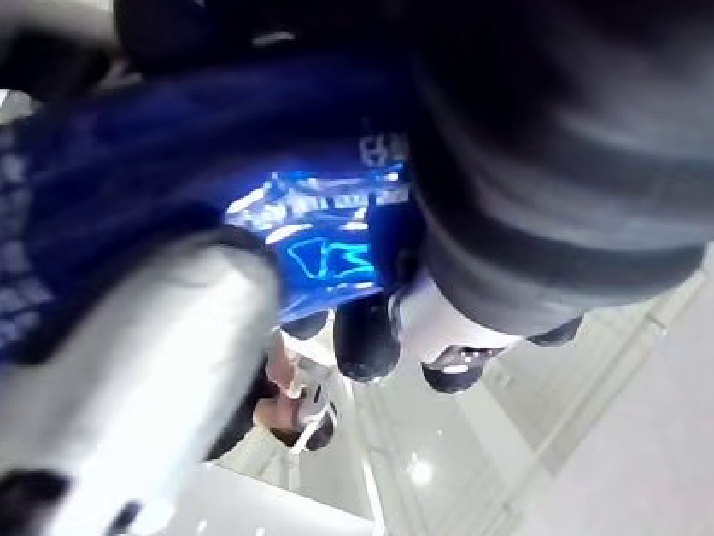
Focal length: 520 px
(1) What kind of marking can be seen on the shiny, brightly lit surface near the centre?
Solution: It has a glowing light-blue outline of an irregular shape, with pale blurry marks above it.
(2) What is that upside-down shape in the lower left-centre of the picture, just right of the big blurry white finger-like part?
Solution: It looks like a person, seen upside down in the background.
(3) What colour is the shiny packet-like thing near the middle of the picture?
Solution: It is blue.
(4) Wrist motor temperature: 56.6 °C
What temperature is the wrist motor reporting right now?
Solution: The wrist motor is reporting 56.6 °C.
(5) What depth does the camera see the point near (x=315, y=195) at? Report lengths in cm.
Solution: 9.3 cm.
